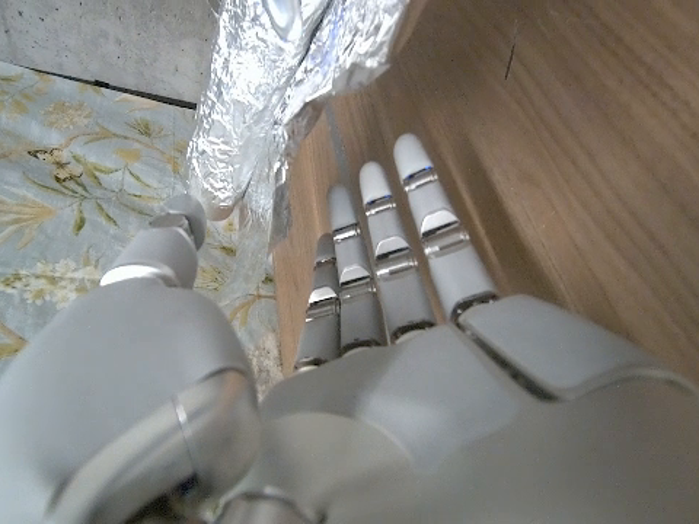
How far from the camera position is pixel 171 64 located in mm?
739

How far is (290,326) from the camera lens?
51.0 centimetres

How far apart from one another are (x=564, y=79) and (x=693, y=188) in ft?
0.306

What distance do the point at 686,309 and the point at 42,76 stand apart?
90.4cm

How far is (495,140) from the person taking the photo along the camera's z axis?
0.254 m

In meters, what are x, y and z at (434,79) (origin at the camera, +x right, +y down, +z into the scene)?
(0.076, -0.153, 0.311)

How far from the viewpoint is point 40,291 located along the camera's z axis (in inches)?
14.72

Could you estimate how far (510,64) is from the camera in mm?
252

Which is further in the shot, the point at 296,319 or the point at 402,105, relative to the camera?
the point at 296,319

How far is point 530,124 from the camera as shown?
0.234 m

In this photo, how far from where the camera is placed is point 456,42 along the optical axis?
0.294 metres

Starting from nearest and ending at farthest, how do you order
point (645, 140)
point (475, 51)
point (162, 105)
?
point (645, 140), point (475, 51), point (162, 105)

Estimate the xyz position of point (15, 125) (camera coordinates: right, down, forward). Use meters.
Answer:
(-0.561, -0.210, 0.496)

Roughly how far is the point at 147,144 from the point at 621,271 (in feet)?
2.318

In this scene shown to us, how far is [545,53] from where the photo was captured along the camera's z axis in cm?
23.1

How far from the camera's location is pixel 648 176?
0.598ft

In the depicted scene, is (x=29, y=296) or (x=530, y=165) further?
(x=29, y=296)

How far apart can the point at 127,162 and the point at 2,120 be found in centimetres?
19.1

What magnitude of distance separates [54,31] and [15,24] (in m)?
0.067

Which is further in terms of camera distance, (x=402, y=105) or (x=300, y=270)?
(x=300, y=270)

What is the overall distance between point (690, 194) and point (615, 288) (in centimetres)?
4.9

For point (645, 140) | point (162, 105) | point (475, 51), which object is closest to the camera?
point (645, 140)

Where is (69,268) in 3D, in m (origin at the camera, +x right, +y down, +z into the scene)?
(-0.385, 0.008, 0.409)
